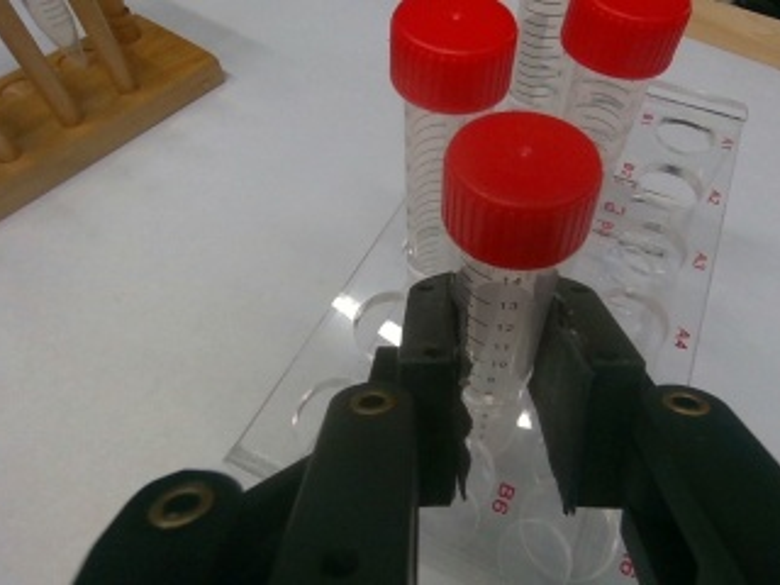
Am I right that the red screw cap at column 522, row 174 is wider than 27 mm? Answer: Nope
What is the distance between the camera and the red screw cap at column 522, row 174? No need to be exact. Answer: 53 mm
